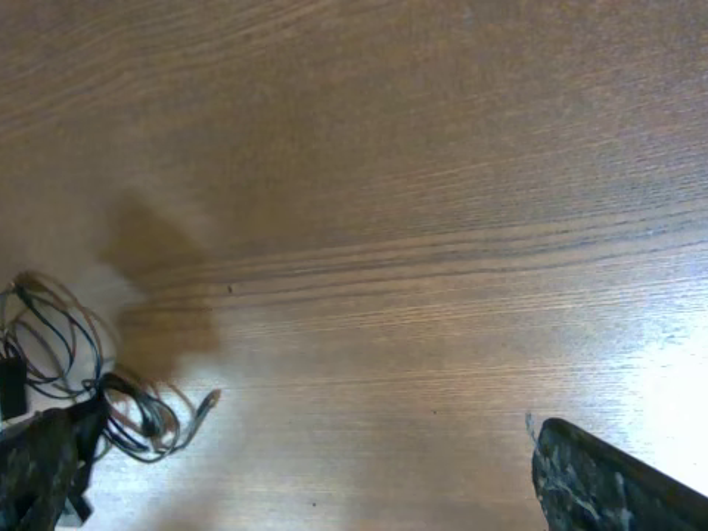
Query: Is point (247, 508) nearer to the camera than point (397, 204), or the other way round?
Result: point (397, 204)
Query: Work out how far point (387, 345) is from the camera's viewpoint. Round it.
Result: about 13 inches
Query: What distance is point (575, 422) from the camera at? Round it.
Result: about 13 inches
